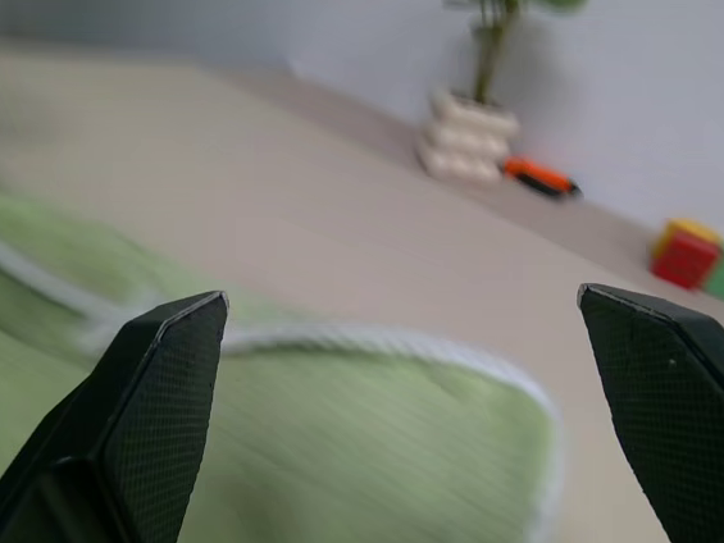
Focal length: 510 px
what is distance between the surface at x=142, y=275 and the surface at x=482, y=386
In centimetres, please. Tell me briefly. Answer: The surface at x=142, y=275 and the surface at x=482, y=386 are 17.9 cm apart.
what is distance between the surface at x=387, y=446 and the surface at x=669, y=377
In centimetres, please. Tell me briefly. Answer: The surface at x=387, y=446 and the surface at x=669, y=377 are 13.9 cm apart.
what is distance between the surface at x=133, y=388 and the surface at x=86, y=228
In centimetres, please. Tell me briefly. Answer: The surface at x=133, y=388 and the surface at x=86, y=228 are 25.3 cm apart.
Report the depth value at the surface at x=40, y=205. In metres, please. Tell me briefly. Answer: The distance between the lens and the surface at x=40, y=205 is 0.289 m.
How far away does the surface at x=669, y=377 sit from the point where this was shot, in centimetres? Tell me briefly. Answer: The estimated depth of the surface at x=669, y=377 from the camera is 7.3 cm.
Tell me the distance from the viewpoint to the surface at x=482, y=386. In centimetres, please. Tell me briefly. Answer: In camera coordinates, the surface at x=482, y=386 has a depth of 24.4 cm.
